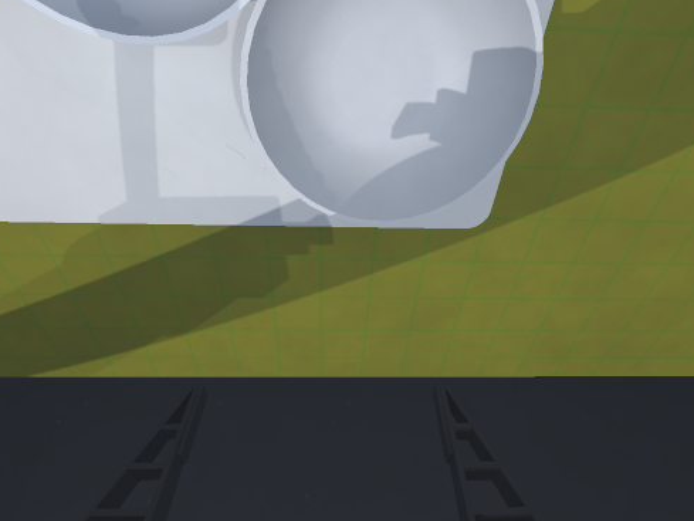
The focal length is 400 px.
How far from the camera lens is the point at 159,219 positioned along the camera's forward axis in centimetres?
27.4

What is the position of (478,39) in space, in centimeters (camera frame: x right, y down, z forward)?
(6.5, -10.9, 19.6)

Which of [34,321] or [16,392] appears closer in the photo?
[34,321]

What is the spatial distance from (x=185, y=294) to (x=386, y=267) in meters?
0.16

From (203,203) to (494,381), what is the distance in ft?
1.70

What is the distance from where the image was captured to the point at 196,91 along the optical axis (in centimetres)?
22.4

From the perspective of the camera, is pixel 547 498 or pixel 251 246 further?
pixel 547 498

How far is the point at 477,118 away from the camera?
0.22 m

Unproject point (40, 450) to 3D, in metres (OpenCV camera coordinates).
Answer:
(-0.383, 0.238, 0.501)

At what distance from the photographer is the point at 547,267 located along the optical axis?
31.4 cm

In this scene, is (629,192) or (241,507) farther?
(241,507)

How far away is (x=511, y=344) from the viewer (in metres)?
0.37

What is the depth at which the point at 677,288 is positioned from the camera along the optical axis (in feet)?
1.09

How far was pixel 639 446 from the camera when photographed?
0.53 m

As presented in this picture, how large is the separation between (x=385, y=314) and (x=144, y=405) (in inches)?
16.10

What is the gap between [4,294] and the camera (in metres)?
0.32

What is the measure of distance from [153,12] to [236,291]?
0.651 ft

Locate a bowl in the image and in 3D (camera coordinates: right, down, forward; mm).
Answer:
[389,94], at (24, -93, 223)
